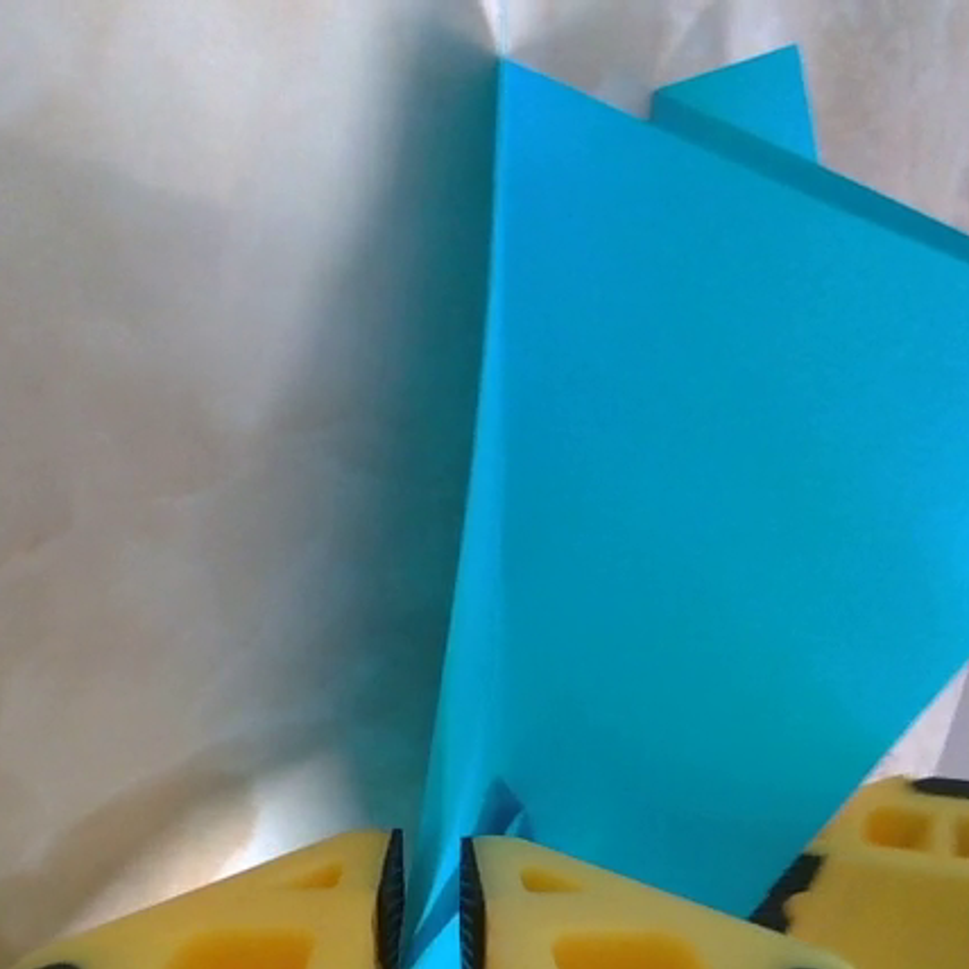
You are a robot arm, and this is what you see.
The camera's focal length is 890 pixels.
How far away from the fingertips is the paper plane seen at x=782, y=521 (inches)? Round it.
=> 2
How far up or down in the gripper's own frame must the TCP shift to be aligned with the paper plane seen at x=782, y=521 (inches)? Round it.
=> 1 up
